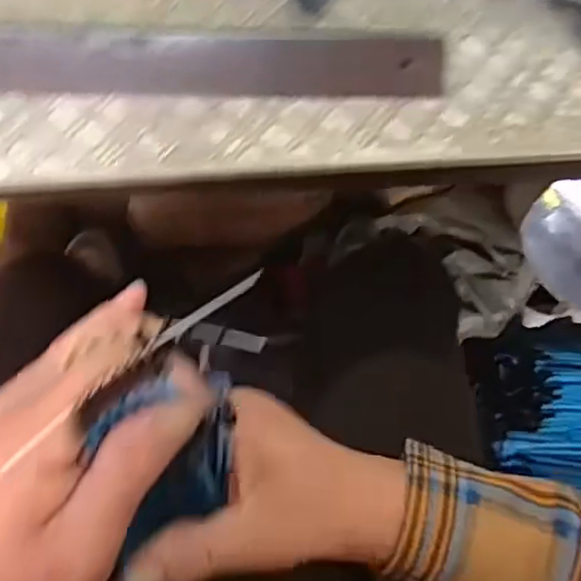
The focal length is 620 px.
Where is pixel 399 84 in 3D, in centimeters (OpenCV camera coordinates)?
(6.5, -12.4, 35.6)

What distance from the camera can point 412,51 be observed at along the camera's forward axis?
0.35 m

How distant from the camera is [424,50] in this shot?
1.149ft

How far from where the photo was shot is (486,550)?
29.2 cm

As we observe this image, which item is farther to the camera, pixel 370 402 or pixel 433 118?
pixel 370 402

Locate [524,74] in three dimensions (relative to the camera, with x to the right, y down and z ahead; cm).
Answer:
(14.6, -13.6, 37.1)

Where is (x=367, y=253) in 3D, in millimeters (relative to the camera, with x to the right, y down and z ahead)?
(67, -35, 542)

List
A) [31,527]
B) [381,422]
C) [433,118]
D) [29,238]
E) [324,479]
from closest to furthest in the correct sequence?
[31,527]
[324,479]
[433,118]
[381,422]
[29,238]

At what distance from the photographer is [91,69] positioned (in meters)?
0.34

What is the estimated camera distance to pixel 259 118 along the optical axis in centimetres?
35.3

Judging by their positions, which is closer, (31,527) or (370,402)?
(31,527)

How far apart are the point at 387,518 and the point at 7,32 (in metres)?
0.32

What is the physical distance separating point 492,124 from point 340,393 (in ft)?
0.91

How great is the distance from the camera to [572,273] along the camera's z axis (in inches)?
39.65

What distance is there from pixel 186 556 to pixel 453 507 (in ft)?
0.39

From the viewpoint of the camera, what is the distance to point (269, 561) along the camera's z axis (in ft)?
0.91

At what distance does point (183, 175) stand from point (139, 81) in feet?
0.21

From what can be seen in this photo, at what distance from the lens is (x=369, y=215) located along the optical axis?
39.23 inches

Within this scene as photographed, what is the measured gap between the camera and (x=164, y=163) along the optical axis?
0.34 m

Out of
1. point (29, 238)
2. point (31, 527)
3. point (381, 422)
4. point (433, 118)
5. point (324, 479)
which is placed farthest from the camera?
point (29, 238)

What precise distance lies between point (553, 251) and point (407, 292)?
20.79 inches

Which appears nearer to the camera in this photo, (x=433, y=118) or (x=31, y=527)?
(x=31, y=527)
